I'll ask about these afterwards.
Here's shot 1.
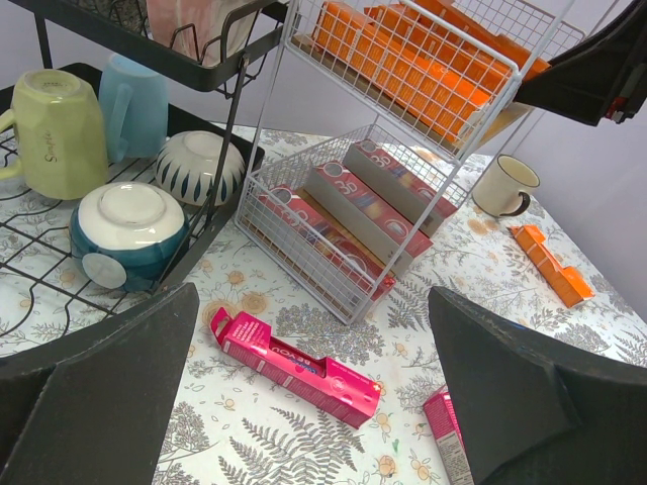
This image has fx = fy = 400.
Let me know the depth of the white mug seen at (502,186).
70.8 cm, roughly.
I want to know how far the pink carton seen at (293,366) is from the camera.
About 37.4 cm from the camera.
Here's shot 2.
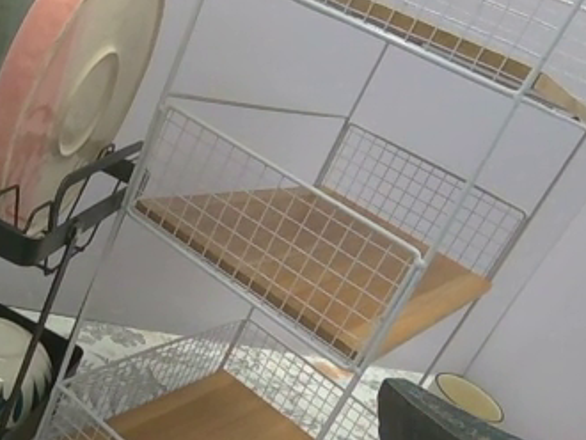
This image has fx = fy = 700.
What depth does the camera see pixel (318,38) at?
It's 76.2 cm away.
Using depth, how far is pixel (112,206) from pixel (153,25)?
roughly 12.5 cm
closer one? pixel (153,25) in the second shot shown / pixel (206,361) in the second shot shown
That would be pixel (153,25) in the second shot shown.
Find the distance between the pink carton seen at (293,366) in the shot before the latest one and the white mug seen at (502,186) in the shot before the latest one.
approx 53.6 cm
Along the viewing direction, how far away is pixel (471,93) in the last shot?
Estimated at 87.8 cm.
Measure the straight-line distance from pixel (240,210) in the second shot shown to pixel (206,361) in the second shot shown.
Looks like 30.3 cm.
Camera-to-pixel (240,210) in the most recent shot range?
Estimated at 52.1 cm.
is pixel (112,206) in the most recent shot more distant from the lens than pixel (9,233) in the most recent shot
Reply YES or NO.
YES.
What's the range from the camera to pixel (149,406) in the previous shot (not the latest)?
Somewhere near 10.8 cm.
